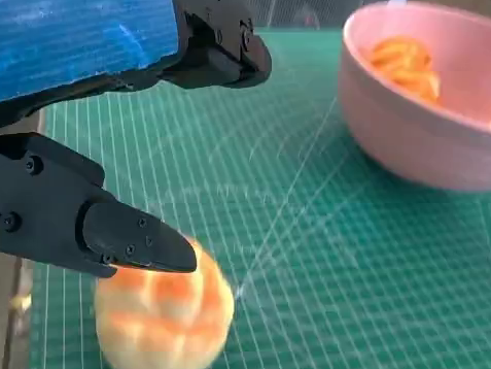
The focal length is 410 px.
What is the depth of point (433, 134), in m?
0.24
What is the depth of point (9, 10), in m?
0.05
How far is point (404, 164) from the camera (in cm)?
28.2
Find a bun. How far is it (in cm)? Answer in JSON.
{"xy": [164, 330], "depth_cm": 18.5}
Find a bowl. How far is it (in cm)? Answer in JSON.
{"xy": [436, 134], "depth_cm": 24.4}
